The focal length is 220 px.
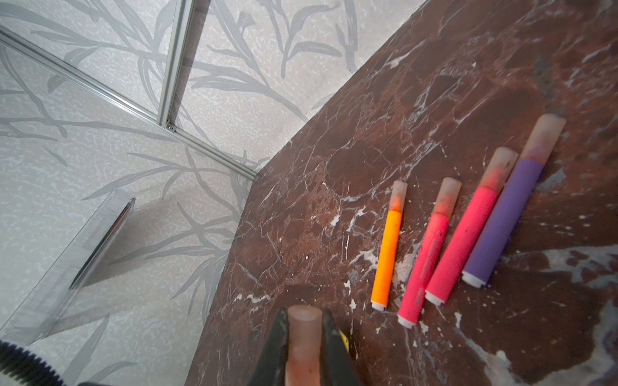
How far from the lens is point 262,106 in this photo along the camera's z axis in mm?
704

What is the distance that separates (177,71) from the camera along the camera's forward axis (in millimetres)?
630

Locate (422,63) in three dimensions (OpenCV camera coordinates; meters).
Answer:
(0.187, -0.189, 0.334)

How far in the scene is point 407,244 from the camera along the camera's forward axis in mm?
228

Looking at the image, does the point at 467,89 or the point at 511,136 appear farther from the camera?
the point at 467,89

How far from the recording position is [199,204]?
2.720 ft

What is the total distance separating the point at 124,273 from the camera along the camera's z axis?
2.108 feet

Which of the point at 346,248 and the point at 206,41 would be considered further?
the point at 206,41

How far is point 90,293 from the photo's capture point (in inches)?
23.17

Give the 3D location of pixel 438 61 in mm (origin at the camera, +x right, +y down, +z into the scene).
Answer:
(194, -175, 305)

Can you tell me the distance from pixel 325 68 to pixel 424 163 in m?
0.431

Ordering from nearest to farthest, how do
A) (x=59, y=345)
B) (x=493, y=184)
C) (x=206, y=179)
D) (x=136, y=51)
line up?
(x=493, y=184), (x=59, y=345), (x=136, y=51), (x=206, y=179)

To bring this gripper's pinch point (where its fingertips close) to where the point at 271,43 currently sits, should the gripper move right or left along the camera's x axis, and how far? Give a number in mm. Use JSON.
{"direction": "left", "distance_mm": 74}

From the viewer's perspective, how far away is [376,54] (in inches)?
18.69

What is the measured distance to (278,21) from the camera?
1.676 feet

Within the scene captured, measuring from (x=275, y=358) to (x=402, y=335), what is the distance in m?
0.179

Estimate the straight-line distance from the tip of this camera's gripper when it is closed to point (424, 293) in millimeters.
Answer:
147

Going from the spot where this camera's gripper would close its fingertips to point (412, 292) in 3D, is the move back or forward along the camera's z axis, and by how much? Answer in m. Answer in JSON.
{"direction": "forward", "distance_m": 0.097}

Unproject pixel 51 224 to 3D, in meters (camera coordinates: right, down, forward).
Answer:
(-0.676, 0.075, 0.587)

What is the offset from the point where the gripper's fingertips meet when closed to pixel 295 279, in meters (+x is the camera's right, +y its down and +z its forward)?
(-0.008, 0.084, 0.273)

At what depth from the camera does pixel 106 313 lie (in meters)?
0.594

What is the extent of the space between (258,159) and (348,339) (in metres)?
0.770

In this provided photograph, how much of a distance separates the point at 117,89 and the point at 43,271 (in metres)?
0.559

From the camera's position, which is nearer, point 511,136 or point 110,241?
point 511,136

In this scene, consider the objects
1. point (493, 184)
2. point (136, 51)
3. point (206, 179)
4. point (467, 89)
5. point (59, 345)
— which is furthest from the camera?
point (206, 179)

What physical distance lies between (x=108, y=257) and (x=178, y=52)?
0.579 m

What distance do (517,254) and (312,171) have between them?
0.371m
